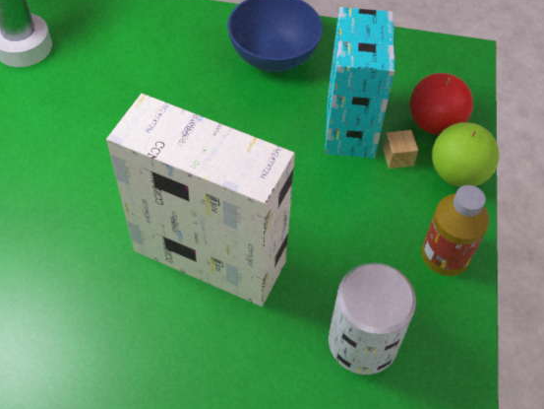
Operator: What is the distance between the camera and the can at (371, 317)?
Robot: ~69.2 cm
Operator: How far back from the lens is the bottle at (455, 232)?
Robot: ~77.4 cm
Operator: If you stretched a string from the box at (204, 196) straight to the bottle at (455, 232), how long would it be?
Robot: ~27.0 cm
